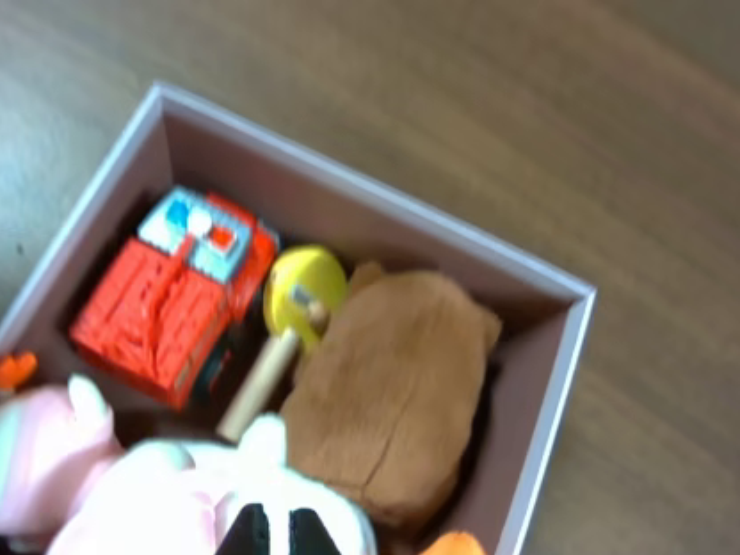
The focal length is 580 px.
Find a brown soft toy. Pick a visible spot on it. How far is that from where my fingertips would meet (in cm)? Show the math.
Where the fingertips would meet: pixel (288, 530), depth ≈ 9.5 cm
Brown soft toy: pixel (379, 406), depth ≈ 21.6 cm
Forward = object depth − fingertip depth = 21.6 − 9.5 = 12.1 cm
Right of the fingertips ≈ 3.4 cm
Down from the fingertips ≈ -0.2 cm
Total distance = √(forward² + right² + down²) = √(12.1² + 3.4² + (-0.2)²) = 12.6 cm
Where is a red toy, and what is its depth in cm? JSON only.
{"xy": [185, 274], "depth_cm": 22.9}
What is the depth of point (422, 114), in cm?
34.8
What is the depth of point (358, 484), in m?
0.214
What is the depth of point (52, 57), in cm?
32.7
